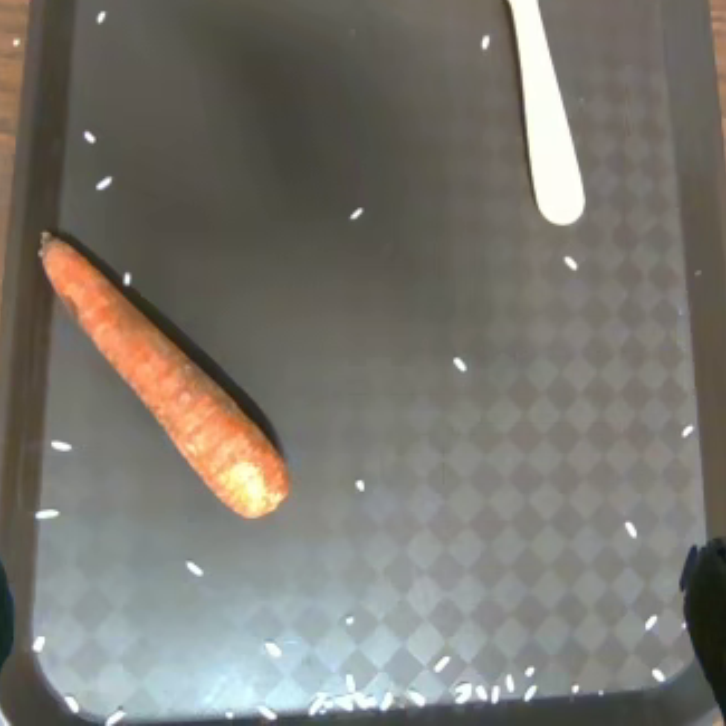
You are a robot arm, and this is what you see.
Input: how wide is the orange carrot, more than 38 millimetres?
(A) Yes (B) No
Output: (B) No
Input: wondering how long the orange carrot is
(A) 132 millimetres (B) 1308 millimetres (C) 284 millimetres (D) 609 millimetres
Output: (A) 132 millimetres
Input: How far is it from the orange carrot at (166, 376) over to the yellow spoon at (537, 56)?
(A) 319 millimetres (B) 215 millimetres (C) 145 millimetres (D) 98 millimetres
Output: (B) 215 millimetres
